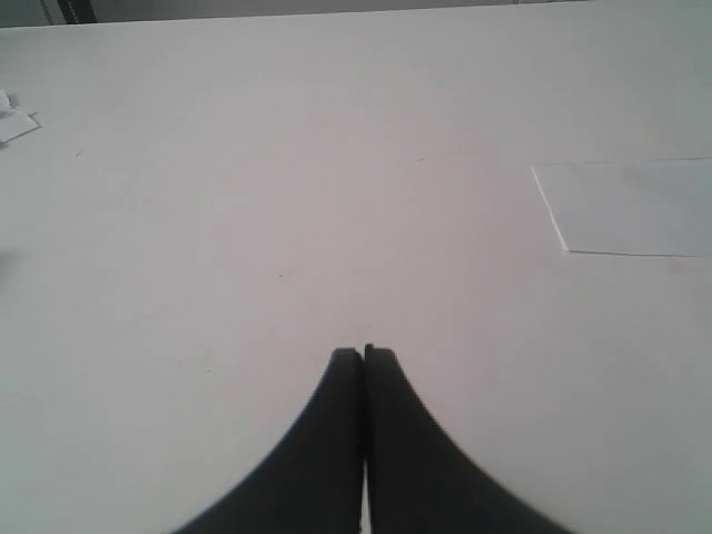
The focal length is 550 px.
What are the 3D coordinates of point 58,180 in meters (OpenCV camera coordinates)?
(-0.252, -0.053, 0.472)

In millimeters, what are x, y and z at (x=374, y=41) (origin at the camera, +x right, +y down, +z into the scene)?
(26, -253, 693)

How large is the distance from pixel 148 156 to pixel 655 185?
0.430 m

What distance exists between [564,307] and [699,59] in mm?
453

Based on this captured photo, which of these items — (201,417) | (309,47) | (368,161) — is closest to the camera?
(201,417)

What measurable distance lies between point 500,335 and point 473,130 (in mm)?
255

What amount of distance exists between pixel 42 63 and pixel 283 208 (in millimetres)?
445

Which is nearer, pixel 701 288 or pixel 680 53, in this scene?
pixel 701 288

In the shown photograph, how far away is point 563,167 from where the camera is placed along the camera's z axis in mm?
464

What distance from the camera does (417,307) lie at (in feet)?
1.126

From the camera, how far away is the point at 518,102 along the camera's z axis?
55.8 cm

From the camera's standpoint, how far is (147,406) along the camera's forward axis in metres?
0.293

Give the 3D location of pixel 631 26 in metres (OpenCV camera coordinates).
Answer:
(0.349, -0.272, 0.696)

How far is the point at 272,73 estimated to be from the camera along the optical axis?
62.6cm

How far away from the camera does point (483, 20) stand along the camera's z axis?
0.735m

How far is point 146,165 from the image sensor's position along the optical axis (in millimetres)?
486

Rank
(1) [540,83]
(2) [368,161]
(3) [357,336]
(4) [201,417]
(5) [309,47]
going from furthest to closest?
(5) [309,47], (1) [540,83], (2) [368,161], (3) [357,336], (4) [201,417]

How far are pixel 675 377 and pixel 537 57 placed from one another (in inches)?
17.65

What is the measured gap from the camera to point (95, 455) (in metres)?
0.271

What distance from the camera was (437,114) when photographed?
0.546m

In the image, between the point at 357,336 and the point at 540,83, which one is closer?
the point at 357,336

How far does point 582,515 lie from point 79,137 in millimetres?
514
